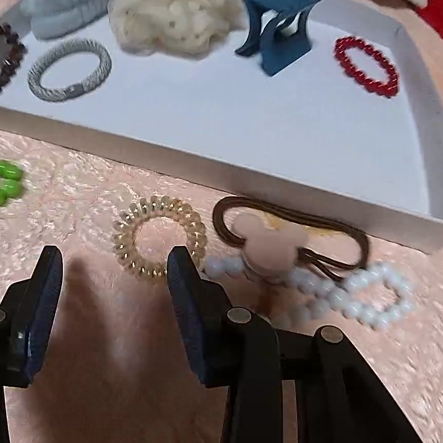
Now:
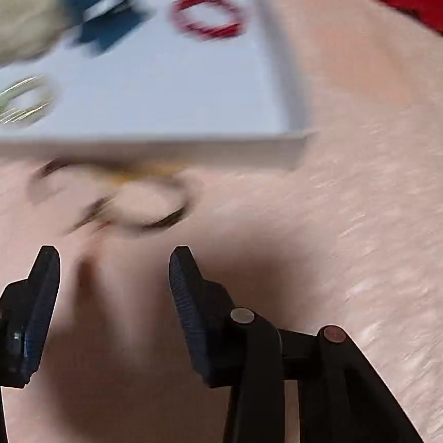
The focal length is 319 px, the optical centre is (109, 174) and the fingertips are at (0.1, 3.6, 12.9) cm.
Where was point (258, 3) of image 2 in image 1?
[411, 68]
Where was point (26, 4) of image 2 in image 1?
out of view
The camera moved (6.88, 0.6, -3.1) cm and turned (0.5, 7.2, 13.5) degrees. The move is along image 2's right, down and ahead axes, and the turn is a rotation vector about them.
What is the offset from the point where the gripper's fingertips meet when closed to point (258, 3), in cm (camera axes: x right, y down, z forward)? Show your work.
In image 1: (411, 68)
Lens distortion: too large to triangulate
Estimated depth ≈ 21.0 cm
Right of the camera ≈ 12.1 cm
Down from the camera ≈ -13.9 cm
Offset = (right, down, depth) - fingertips = (12.1, -13.9, 21.0) - (0.1, 3.6, 12.9) = (12.0, -17.5, 8.1) cm
Would closing now pinch that exact spot? no
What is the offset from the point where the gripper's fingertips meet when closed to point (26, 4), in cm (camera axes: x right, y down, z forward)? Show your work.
In image 1: out of view, so can't triangulate
Estimated depth ≈ 23.6 cm
Right of the camera ≈ -7.0 cm
Down from the camera ≈ -14.5 cm
Offset = (right, down, depth) - fingertips = (-7.0, -14.5, 23.6) - (0.1, 3.6, 12.9) = (-7.1, -18.1, 10.7) cm
Would closing now pinch that exact spot? no
